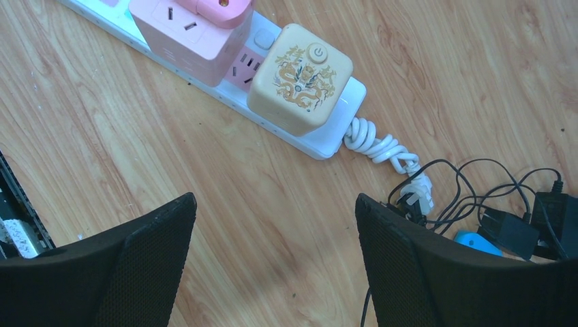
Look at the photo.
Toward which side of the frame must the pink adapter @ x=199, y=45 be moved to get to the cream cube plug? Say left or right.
right
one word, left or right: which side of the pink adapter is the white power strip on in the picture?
right
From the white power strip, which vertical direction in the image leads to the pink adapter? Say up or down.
up
